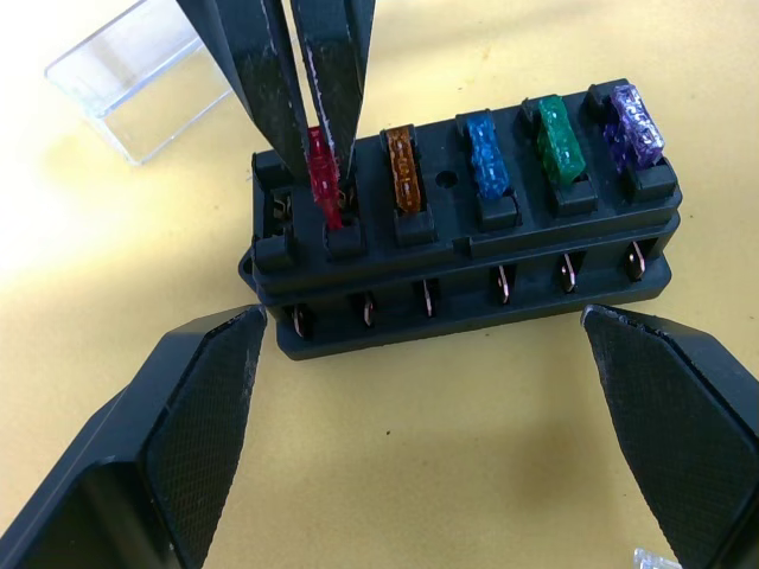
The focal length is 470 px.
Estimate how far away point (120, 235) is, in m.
0.156
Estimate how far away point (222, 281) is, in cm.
14.0
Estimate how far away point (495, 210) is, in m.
0.104
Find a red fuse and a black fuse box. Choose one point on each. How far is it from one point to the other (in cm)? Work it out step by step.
Red fuse: at (323, 166), depth ≈ 9.7 cm
Black fuse box: at (470, 263), depth ≈ 10.9 cm
Gap in the image plane ≈ 3.8 cm
Depth gap = 10.9 − 9.7 = 1.2 cm
Total distance = √(gap in the image plane² + depth gap²) = √(3.8² + 1.2²) = 4.0 cm
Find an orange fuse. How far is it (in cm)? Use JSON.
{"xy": [399, 136], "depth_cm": 11.2}
